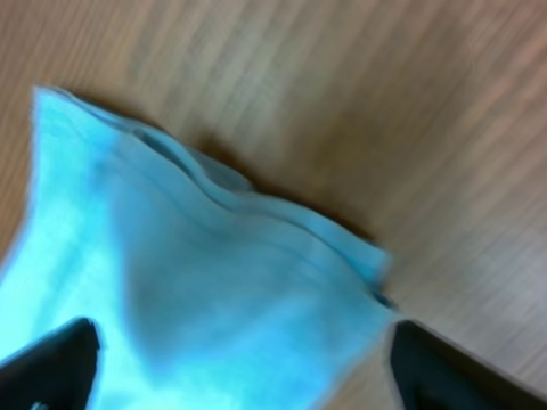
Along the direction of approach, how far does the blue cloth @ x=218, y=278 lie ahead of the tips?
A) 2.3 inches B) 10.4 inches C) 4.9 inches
A

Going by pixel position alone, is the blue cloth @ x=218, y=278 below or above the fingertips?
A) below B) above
B

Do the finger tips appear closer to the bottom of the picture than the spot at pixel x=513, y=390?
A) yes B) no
B

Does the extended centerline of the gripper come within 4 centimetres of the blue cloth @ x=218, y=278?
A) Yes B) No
A

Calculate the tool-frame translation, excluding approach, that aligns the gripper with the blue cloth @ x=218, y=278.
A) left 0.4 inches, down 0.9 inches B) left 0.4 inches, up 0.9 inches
A

